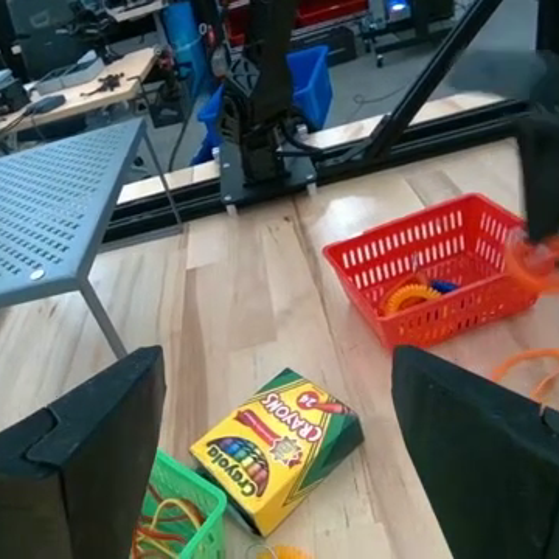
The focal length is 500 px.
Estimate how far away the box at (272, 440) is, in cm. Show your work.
Real size ~ 7.5 cm
Edges: (239, 407), (317, 485)
Apparent size = sqrt((317 - 239)**2 + (485 - 407)**2) = 110 px
Depth = focal length * real size / apparent size = 500 * 7.5 / 110 = 34.1 cm
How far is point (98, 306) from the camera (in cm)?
35.2
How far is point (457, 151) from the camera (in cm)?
63.5
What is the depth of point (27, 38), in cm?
257.0
